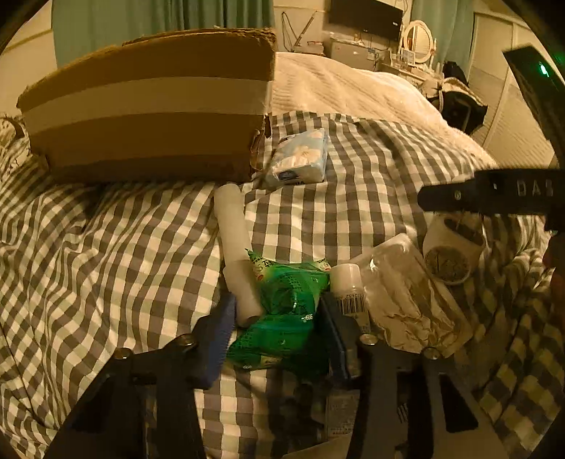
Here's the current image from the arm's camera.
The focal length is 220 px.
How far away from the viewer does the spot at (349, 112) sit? ~34.0 centimetres
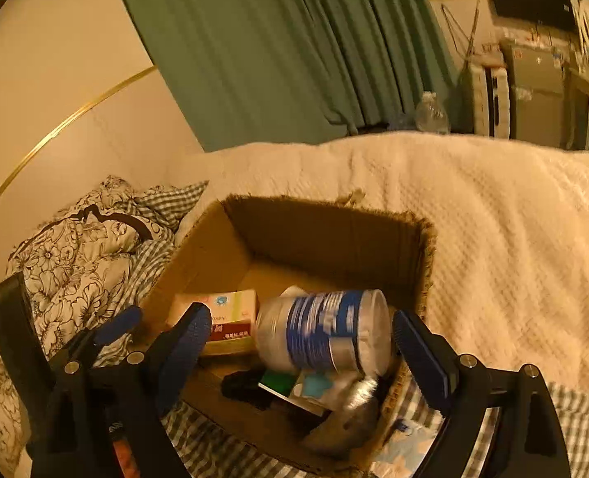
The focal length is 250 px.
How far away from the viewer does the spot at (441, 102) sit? ~157.8 centimetres
